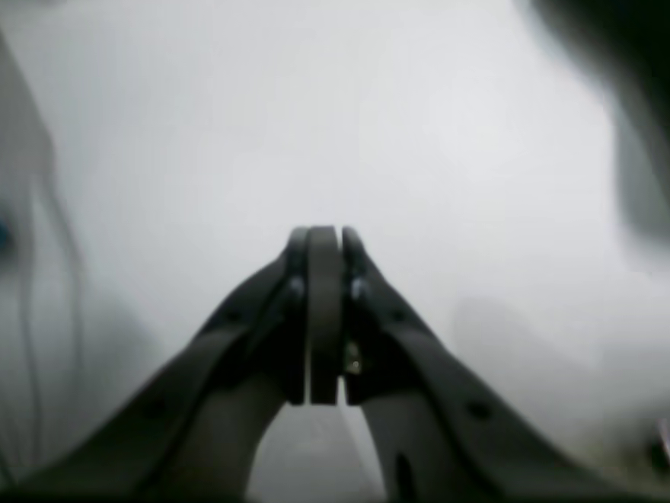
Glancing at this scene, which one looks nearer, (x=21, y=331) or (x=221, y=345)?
(x=221, y=345)

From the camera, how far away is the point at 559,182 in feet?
0.73

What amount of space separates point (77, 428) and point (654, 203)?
1.206ft

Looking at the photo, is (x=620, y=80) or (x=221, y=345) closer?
(x=221, y=345)

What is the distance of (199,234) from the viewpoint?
257mm

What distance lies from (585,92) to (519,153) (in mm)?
44

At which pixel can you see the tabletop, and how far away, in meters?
(311, 116), 0.246 meters

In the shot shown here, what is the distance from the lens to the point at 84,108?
281mm

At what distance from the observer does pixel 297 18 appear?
0.816 ft

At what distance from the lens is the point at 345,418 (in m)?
0.24

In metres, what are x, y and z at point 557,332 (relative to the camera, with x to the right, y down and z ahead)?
(0.116, 0.043, 0.220)

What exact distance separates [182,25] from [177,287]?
0.17 meters

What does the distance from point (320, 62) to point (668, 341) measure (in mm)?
238

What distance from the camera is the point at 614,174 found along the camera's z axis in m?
0.22

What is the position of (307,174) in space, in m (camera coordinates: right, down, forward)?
(-0.017, -0.046, 0.245)

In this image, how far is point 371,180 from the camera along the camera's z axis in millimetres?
239

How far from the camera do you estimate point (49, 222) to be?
0.28 meters
